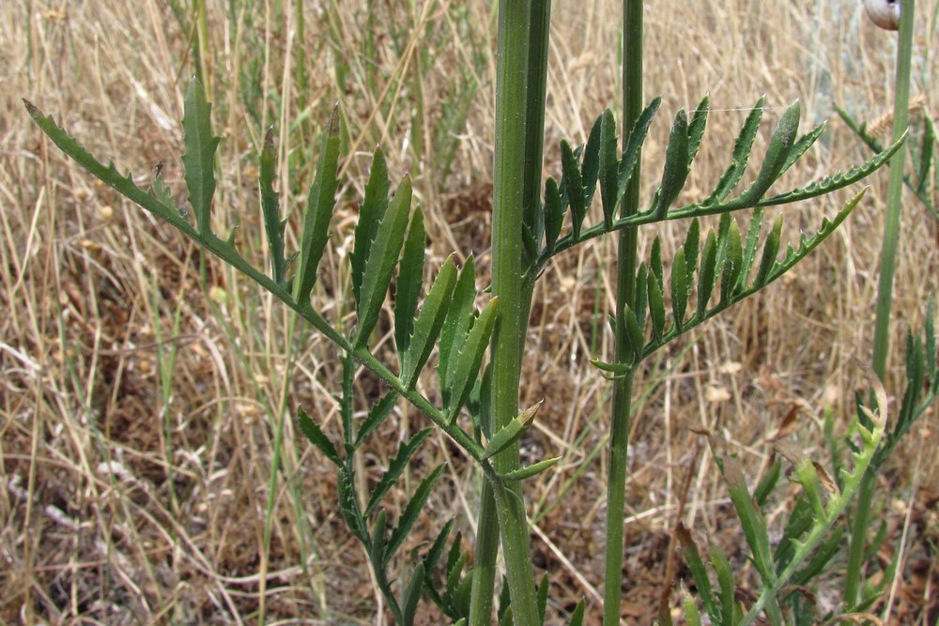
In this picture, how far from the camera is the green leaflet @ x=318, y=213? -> Measured from the camera, the green leaflet @ x=318, y=213 is 10.2 in away.
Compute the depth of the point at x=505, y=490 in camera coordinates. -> The point at x=505, y=490 is at a depth of 11.2 in.
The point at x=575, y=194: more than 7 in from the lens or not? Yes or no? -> Yes.
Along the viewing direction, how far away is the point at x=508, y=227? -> The point at x=508, y=227 lies at roughly 10.6 in from the camera.
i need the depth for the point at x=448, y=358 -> Along the camera's viewing axis, the point at x=448, y=358 is 10.8 in out.
